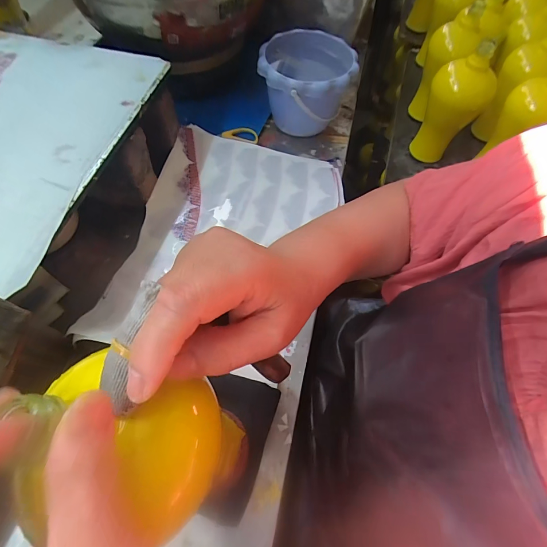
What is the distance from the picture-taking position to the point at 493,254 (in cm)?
22.8

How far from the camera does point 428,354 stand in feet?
0.71

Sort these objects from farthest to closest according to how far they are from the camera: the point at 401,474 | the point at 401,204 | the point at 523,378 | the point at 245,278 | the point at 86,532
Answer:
the point at 401,204 > the point at 401,474 > the point at 523,378 > the point at 245,278 > the point at 86,532

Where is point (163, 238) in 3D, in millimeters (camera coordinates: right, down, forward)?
(-160, -50, 467)

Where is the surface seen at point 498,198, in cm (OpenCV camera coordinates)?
(15.5, -5.2, 22.2)

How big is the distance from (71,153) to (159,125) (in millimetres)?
133

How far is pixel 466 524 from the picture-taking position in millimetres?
178

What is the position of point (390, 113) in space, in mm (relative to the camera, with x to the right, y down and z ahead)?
(416, -566, 1142)

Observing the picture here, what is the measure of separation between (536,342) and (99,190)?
0.50m

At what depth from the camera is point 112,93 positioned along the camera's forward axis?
0.41 metres

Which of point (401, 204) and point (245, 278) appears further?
point (401, 204)

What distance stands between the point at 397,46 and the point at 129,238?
1120 millimetres

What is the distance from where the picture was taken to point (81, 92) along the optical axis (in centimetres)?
40.5

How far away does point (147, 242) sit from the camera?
0.46 meters

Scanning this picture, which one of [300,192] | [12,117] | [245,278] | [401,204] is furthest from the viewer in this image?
[300,192]

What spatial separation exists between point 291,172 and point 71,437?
500 millimetres

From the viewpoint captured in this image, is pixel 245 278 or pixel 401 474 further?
pixel 401 474

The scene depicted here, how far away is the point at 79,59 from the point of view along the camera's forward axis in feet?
1.44

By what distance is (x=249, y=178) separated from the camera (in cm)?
52.7

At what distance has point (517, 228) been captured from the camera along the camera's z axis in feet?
0.70

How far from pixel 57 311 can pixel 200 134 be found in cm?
34.8

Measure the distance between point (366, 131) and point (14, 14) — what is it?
0.97 metres
